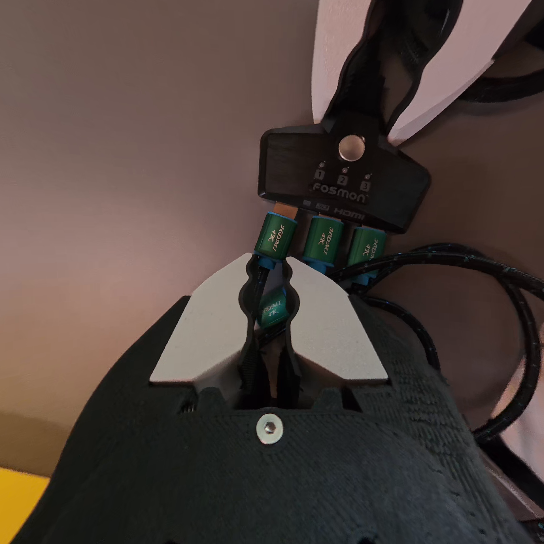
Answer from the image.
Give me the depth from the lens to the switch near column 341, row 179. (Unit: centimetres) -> Around 12.6 cm.
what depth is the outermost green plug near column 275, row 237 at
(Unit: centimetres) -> Roughly 13.2 cm.
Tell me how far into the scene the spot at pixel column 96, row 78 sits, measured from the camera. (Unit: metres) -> It's roughly 0.141 m from the lens.
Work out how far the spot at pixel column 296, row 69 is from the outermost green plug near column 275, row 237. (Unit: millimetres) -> The distance is about 107 mm.
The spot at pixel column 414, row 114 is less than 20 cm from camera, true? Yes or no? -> yes
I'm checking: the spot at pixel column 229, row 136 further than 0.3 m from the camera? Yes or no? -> no
